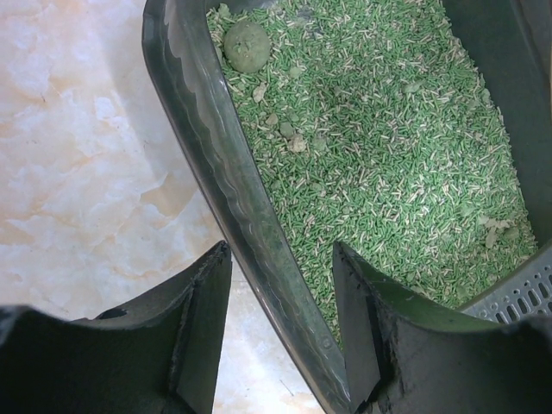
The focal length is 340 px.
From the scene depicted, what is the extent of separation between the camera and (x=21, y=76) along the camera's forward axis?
9.19 inches

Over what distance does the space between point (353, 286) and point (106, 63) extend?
241 mm

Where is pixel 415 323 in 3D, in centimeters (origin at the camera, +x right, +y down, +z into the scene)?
(2.6, 2.2, 6.5)

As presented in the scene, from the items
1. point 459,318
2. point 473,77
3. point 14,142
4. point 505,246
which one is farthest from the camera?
point 505,246

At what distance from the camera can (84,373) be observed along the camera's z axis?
0.149 feet

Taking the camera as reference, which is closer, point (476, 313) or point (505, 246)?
point (476, 313)

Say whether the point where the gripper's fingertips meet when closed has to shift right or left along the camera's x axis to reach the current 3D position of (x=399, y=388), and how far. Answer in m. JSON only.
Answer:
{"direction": "right", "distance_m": 0.023}

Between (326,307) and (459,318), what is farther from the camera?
(326,307)

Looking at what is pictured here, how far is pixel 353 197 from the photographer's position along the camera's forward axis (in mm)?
245

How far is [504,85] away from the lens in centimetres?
26.6

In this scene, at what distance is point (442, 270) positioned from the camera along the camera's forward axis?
28.5cm

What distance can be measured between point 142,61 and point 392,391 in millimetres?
263

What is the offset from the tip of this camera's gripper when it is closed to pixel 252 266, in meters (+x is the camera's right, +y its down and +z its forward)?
(-0.018, 0.016, 0.052)

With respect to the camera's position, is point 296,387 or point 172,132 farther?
point 296,387

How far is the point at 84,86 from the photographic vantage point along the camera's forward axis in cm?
24.2

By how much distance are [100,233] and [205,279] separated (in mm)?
184

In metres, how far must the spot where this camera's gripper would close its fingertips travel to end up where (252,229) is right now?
0.042

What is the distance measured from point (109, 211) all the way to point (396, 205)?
0.217 m

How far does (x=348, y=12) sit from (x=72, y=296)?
306mm

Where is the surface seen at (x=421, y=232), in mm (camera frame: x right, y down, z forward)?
(115, 20, 274)

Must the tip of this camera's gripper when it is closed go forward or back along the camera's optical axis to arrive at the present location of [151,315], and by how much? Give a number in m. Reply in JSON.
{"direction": "back", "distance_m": 0.077}

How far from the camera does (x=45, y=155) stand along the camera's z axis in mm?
239

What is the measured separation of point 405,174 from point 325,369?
15.0cm

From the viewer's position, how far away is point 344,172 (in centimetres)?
24.4

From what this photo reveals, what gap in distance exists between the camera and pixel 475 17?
259mm

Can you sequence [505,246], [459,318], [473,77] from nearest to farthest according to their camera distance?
[459,318] → [473,77] → [505,246]

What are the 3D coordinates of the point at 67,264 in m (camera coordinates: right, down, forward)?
(-0.156, 0.042, 0.245)
